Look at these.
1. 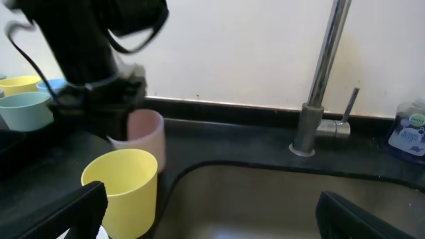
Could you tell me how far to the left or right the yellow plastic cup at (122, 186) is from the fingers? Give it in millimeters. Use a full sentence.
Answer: The lateral shift required before the jaws line up with the yellow plastic cup at (122, 186) is 109 millimeters to the left.
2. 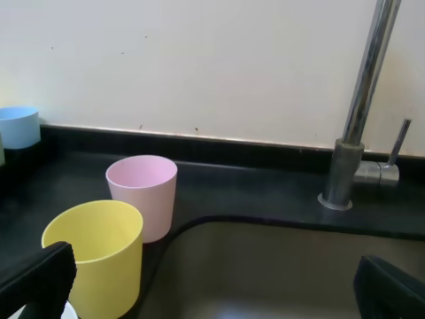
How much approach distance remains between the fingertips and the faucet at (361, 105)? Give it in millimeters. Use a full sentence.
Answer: In the pointing direction, the distance still to close between the jaws and the faucet at (361, 105) is 277 millimeters.
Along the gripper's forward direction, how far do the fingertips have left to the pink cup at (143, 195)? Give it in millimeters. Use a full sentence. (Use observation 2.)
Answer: The approach-axis offset between the TCP and the pink cup at (143, 195) is 169 millimeters.
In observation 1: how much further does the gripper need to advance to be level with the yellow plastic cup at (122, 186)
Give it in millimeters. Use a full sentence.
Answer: Along the tool axis, the yellow plastic cup at (122, 186) sits beyond the tool tip by 121 millimeters.
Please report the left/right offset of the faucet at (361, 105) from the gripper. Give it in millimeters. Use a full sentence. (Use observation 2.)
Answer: The side-to-side move that centers the gripper on the faucet at (361, 105) is 174 millimeters to the right.
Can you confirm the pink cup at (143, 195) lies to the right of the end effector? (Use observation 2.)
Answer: No
